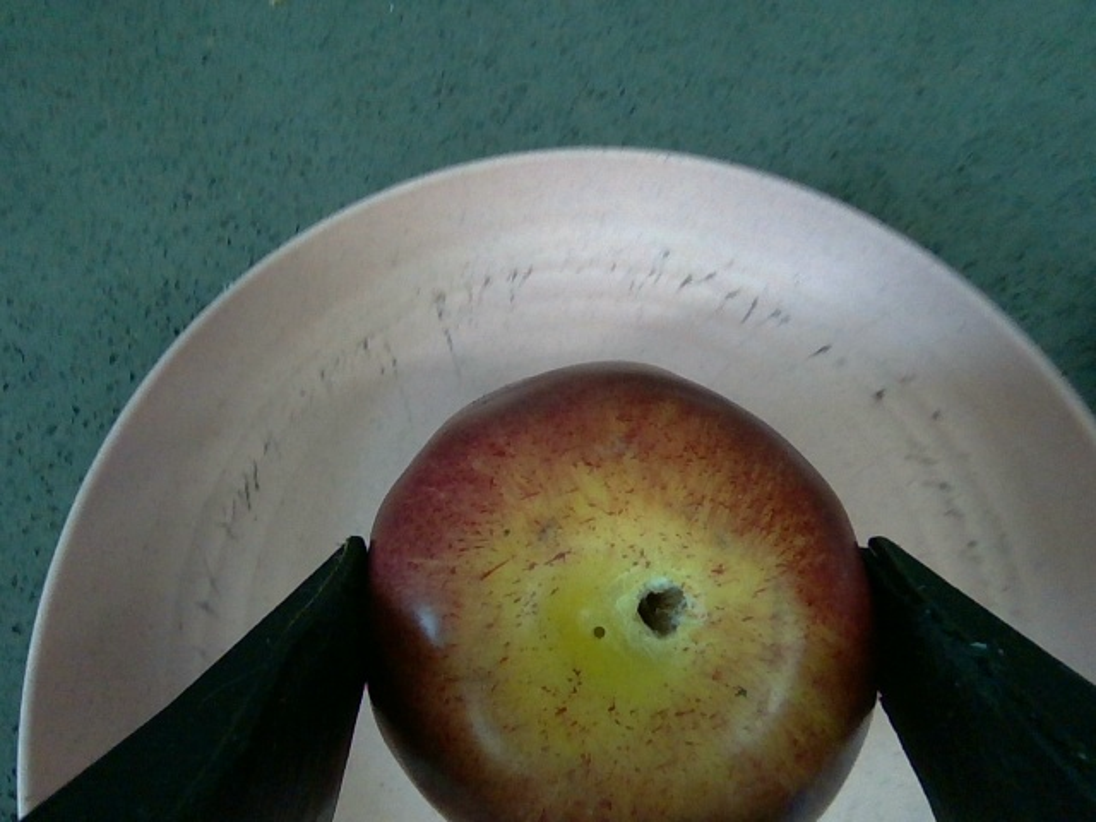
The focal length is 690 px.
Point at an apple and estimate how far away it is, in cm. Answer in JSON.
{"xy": [622, 603], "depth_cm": 7.7}
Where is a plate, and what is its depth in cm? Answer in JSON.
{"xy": [473, 278], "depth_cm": 18.7}
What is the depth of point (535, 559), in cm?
7.9
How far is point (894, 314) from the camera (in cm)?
16.7
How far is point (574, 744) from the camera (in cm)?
7.3
